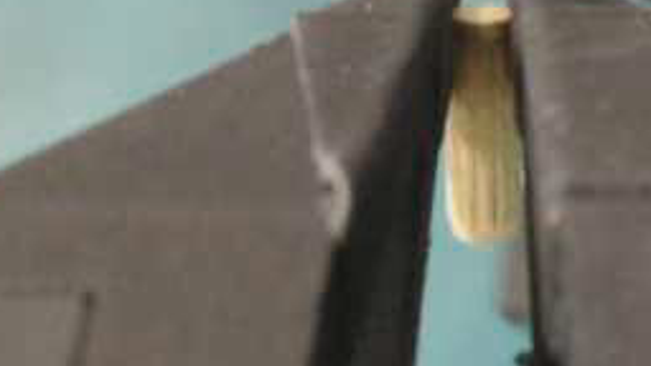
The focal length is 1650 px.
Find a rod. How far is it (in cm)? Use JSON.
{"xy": [479, 141], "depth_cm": 14.4}
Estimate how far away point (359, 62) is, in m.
0.118
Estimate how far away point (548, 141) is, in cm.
10.5
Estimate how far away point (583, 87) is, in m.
0.111
